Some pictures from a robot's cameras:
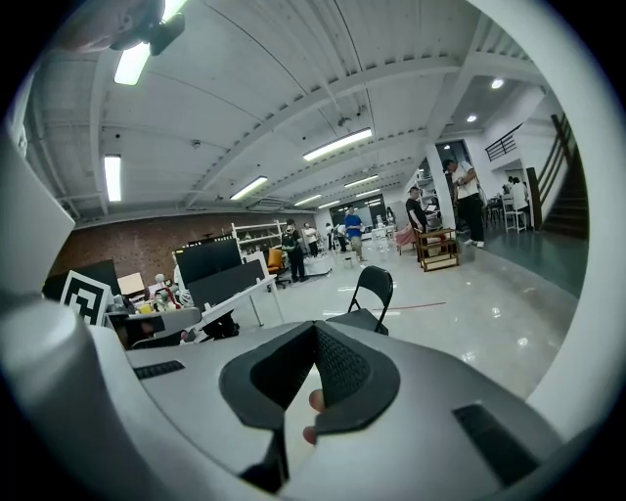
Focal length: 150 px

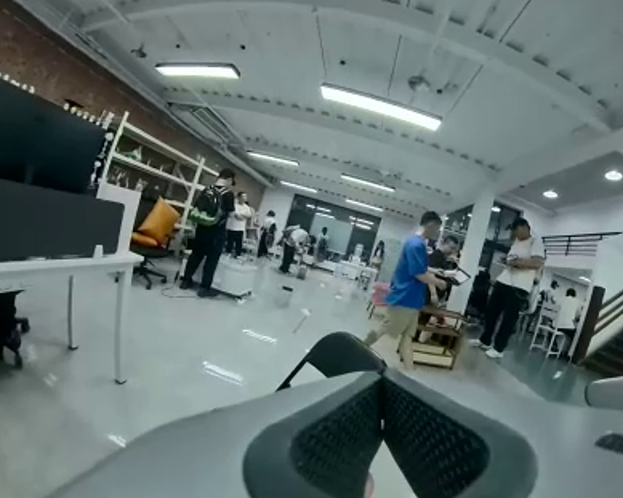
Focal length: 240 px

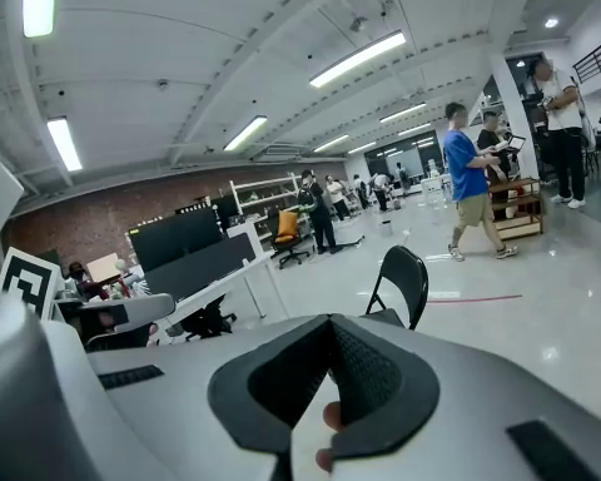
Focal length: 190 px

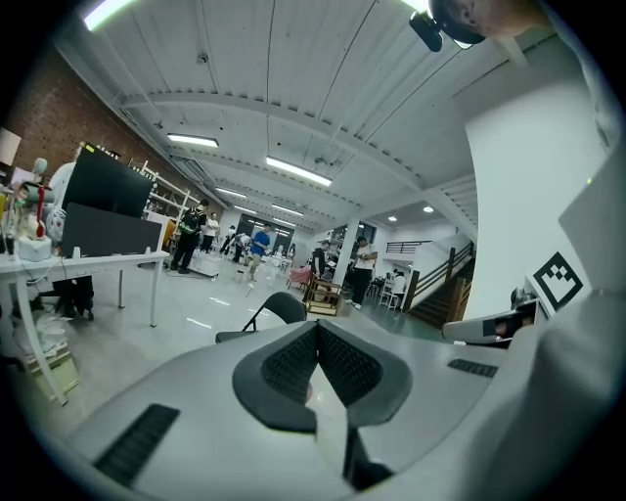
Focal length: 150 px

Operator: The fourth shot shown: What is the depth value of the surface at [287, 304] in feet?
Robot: 3.5
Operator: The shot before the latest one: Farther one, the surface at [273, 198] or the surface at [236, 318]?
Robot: surface at [273, 198]
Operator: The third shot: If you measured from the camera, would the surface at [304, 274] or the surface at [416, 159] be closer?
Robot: surface at [304, 274]
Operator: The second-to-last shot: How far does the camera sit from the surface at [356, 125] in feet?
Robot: 14.6
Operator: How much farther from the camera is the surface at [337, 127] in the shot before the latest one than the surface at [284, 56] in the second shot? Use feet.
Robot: 7.7
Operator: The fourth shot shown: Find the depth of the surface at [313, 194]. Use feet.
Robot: 12.3
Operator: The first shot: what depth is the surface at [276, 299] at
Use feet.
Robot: 5.8
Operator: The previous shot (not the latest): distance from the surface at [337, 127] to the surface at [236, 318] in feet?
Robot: 16.9
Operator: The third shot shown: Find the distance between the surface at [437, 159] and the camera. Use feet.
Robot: 13.4
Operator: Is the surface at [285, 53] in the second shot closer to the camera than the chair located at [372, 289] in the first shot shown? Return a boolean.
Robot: False
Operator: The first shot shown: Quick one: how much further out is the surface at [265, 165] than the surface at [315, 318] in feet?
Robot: 3.4
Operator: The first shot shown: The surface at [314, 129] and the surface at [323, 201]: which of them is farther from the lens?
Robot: surface at [323, 201]
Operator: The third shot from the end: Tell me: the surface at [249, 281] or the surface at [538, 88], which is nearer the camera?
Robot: surface at [538, 88]
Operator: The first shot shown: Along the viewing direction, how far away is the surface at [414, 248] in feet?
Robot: 13.6
